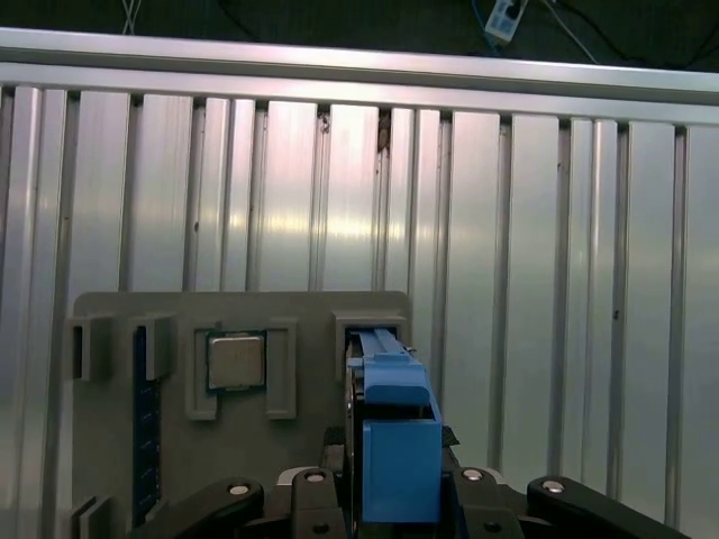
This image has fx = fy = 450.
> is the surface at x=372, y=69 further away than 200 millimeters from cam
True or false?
true
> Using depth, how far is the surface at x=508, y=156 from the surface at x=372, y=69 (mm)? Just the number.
107
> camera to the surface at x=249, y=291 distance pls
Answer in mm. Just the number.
285
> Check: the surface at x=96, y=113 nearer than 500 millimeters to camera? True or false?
true
